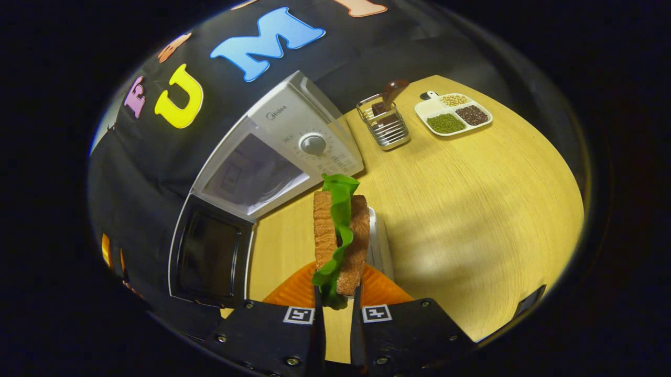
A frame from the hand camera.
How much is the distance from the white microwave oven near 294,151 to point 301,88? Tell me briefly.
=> ~12.7 cm
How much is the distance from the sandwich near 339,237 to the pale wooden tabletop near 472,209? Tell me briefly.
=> ~21.4 cm
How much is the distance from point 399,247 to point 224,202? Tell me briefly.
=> ~47.5 cm
